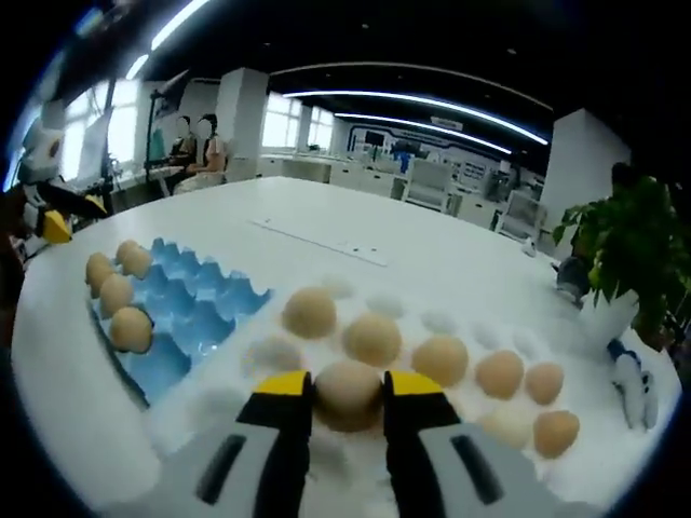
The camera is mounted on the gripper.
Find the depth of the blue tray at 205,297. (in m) Approx. 0.171 m.
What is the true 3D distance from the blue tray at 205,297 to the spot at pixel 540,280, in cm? Approx. 66.3 cm.
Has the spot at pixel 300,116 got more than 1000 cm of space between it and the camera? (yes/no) No.
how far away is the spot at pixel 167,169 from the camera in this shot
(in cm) Approx. 146.9 cm.
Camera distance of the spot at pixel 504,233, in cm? Approx. 199.8 cm.
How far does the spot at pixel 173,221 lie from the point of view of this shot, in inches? Approx. 15.2 in.
